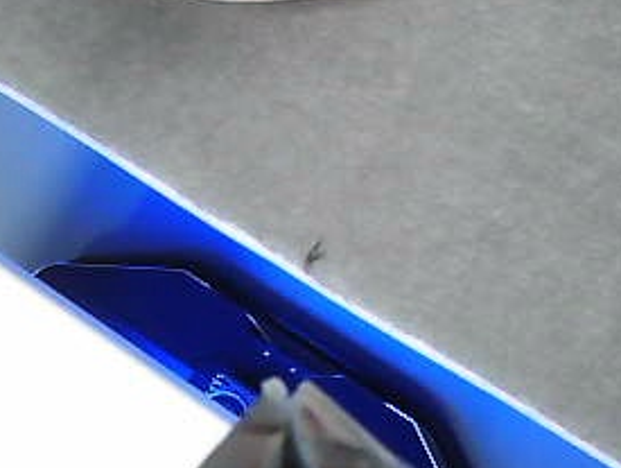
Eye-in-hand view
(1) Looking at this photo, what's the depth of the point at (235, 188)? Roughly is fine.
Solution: 13 inches.
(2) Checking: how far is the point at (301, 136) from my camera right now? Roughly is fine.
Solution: 13 inches.
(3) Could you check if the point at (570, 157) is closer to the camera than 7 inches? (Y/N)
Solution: N.
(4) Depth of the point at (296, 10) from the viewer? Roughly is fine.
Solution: 14 inches.
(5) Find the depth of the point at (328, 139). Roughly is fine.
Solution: 13 inches.
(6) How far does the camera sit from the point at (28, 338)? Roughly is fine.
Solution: 14 inches.
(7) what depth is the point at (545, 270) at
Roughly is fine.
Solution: 13 inches.
